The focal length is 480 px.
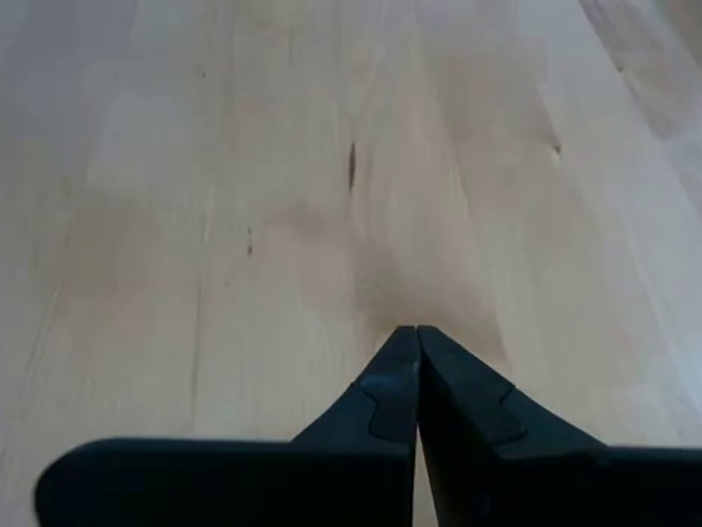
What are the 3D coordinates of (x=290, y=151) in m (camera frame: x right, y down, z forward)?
(-0.023, -0.043, 0.182)

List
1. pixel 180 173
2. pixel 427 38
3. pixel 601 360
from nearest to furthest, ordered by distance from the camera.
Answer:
pixel 601 360 < pixel 180 173 < pixel 427 38

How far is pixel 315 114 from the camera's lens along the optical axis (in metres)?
0.194

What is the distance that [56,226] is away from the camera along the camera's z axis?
0.508 ft

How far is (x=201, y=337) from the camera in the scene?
13.6 centimetres

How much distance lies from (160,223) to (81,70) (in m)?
0.087

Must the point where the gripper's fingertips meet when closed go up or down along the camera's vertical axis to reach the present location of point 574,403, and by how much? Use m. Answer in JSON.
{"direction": "down", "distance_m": 0.022}

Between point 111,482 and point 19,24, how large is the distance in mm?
243

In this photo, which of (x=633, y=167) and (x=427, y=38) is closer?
(x=633, y=167)

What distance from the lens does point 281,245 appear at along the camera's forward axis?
15.9 centimetres

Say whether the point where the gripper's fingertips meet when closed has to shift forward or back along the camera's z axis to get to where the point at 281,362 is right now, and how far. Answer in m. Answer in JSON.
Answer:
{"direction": "forward", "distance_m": 0.027}

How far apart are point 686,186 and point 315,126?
155 millimetres

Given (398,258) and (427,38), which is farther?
(427,38)

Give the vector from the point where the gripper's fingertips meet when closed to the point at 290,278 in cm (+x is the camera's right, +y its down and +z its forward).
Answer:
(-3.1, -1.5, 4.3)

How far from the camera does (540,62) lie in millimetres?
228

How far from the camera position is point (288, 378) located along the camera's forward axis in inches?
5.25

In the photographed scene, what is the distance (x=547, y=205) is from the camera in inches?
7.08

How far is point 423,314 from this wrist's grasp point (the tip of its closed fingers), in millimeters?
43

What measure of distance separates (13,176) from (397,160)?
5.36 inches

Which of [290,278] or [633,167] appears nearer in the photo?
[290,278]

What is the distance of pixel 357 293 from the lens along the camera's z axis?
0.152m

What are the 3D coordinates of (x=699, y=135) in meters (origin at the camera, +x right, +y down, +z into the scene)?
(0.159, -0.058, 0.211)

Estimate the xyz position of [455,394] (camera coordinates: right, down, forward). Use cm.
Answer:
(1.6, 2.0, 7.1)

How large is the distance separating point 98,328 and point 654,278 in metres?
0.183

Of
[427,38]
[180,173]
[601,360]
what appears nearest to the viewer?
[601,360]

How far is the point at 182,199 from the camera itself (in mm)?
165

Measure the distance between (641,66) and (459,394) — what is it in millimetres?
240
